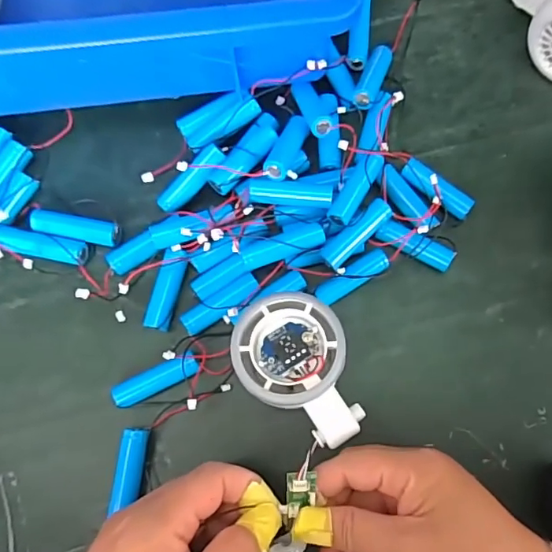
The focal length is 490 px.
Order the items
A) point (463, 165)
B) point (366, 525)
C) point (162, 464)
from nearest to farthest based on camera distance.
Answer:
1. point (366, 525)
2. point (162, 464)
3. point (463, 165)

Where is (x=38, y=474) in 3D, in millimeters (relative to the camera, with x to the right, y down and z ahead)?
(-136, 117, 296)

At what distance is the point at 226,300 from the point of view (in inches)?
11.95

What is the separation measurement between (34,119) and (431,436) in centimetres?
31.9

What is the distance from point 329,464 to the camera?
247 millimetres

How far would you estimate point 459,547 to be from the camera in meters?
0.204

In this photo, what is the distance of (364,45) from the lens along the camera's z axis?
342 millimetres

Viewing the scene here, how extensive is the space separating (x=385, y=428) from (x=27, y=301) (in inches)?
9.08

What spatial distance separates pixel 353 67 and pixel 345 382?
20.9 cm

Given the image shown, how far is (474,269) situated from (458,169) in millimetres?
70

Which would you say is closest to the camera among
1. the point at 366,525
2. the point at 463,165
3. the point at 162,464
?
the point at 366,525

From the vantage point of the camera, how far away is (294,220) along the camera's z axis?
310 millimetres

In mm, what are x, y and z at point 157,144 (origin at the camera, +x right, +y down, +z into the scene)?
(-75, -83, 346)

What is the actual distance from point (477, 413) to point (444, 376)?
0.097 ft

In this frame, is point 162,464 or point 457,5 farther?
point 457,5

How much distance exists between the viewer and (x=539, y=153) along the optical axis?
326mm

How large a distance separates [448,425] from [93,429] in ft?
0.699

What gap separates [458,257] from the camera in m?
0.312

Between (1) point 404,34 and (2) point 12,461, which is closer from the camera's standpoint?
(2) point 12,461

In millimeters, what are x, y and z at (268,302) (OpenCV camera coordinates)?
(-2, 15, 262)

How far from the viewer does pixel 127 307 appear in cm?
31.6

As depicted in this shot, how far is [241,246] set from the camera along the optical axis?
30.4 cm

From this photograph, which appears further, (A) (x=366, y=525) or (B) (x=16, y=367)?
(B) (x=16, y=367)
